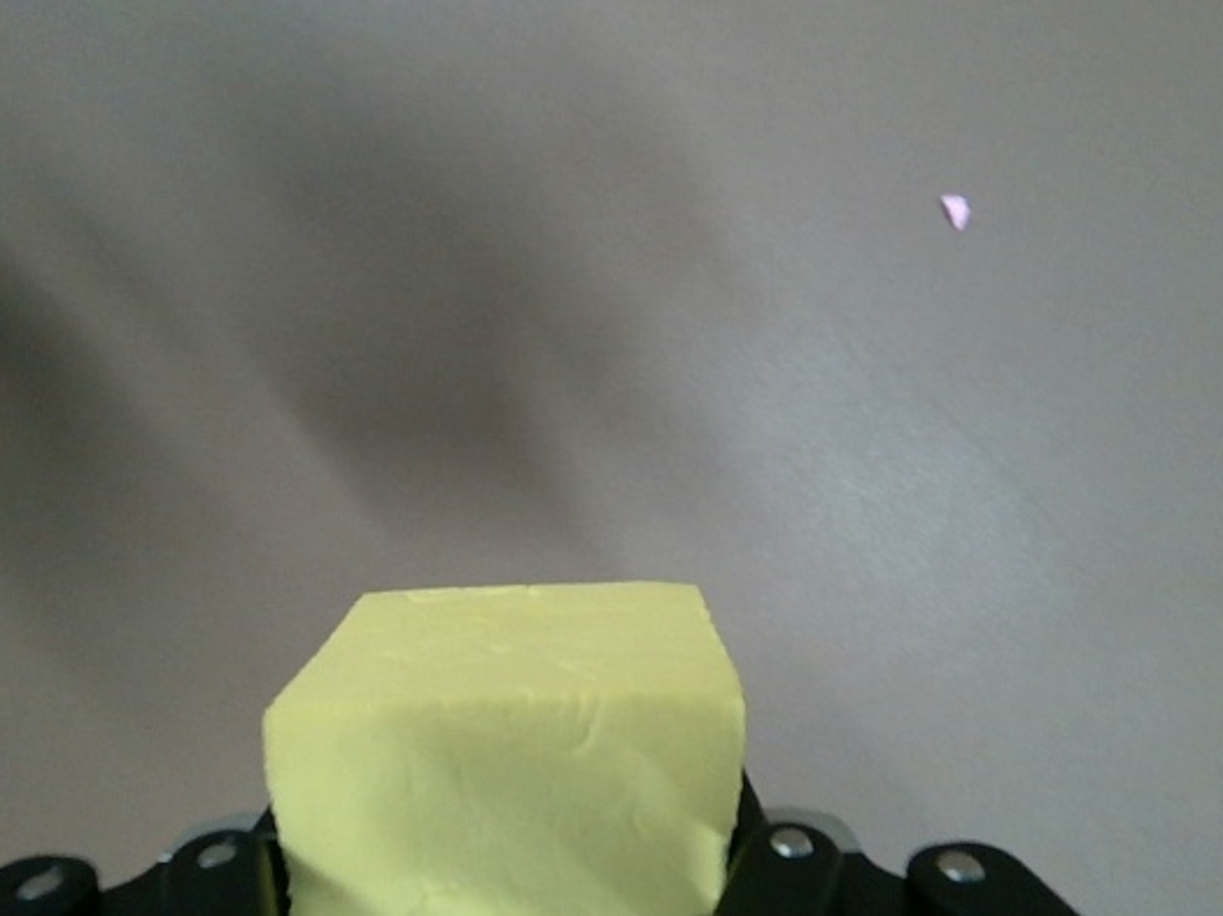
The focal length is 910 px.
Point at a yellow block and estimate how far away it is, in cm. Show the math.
Pixel: (506, 763)
Edges: (269, 780), (739, 780)
Size in pixels = 739 - 269 = 470 px
True size: about 6.1 cm
Distance = focal length * true size / size in pixels = 910 * 6.1 / 470 = 11.8 cm
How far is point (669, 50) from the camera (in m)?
0.277
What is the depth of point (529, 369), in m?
0.298
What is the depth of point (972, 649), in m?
0.302
